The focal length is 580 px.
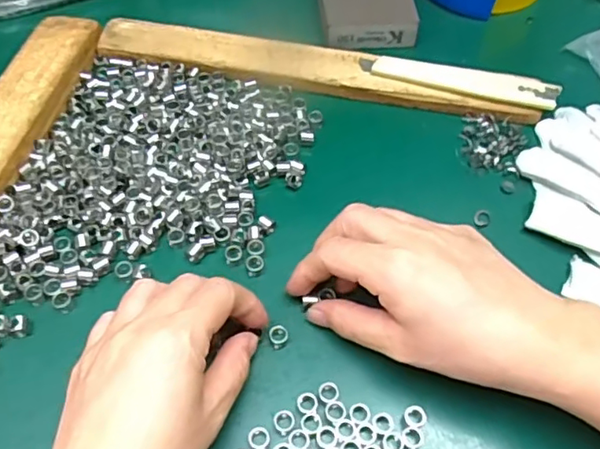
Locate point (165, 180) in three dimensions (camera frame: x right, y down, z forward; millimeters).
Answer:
(-85, -28, 367)

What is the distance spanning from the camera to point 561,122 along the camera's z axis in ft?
1.312

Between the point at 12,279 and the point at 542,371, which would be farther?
the point at 12,279

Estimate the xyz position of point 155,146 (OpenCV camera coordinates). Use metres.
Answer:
(-0.095, -0.051, 0.382)

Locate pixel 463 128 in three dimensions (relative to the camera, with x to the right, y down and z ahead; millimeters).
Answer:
(113, -66, 402)

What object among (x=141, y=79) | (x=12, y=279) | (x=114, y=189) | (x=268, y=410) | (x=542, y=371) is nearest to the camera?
(x=542, y=371)

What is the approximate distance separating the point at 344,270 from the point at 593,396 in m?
0.123

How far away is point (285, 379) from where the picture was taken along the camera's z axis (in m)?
0.306

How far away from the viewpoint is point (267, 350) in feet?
1.035

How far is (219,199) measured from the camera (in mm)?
358

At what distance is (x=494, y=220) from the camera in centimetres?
36.5

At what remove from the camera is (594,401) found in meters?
0.252

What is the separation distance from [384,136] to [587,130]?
135 millimetres

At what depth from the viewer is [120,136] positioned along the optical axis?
384 mm

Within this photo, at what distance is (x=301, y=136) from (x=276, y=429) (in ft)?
0.629

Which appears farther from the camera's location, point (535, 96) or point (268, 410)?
point (535, 96)

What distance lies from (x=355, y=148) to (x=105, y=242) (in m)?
0.173

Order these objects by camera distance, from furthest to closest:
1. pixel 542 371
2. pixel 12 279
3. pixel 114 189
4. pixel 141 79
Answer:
pixel 141 79 → pixel 114 189 → pixel 12 279 → pixel 542 371

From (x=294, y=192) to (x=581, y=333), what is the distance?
18.7 cm

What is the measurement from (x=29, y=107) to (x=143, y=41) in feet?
0.322

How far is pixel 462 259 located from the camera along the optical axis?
10.89 inches

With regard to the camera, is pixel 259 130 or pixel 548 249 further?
pixel 259 130

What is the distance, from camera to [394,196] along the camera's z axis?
0.379m
